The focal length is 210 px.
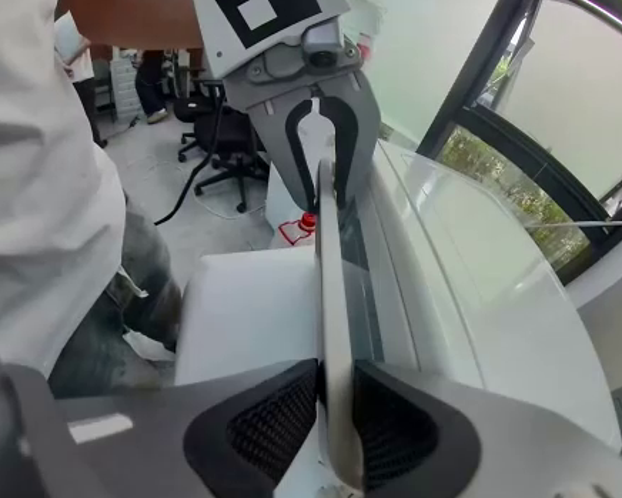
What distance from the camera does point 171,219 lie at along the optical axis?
132.0cm

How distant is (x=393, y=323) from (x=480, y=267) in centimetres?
7.5

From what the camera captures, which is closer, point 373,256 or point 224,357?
point 373,256

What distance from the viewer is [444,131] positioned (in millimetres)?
847

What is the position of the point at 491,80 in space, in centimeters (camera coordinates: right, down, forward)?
(76.6, -75.9, 62.1)

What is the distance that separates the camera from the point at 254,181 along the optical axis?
1.696 meters

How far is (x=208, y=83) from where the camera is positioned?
1.226 meters

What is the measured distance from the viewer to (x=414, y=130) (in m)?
1.038

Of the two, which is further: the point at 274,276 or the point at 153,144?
the point at 153,144

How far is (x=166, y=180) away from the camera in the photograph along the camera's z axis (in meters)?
1.548

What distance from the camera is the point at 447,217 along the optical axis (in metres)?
0.148

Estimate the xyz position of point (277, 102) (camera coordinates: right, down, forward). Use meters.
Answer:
(-0.027, -0.109, 0.145)

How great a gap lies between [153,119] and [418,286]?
10.400ft

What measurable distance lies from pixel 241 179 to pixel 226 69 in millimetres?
1527

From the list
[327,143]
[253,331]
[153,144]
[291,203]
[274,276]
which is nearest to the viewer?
[253,331]

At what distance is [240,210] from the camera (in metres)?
1.470

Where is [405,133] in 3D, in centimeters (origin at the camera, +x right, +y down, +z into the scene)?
(52.8, -66.9, 108.8)

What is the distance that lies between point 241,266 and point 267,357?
0.172 m

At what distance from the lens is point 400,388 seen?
0.068 metres

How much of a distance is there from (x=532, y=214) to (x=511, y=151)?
0.306 metres

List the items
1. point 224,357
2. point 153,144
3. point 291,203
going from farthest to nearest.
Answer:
point 153,144, point 291,203, point 224,357

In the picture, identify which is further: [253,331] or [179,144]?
[179,144]

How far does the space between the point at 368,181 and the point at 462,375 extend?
15.5 centimetres
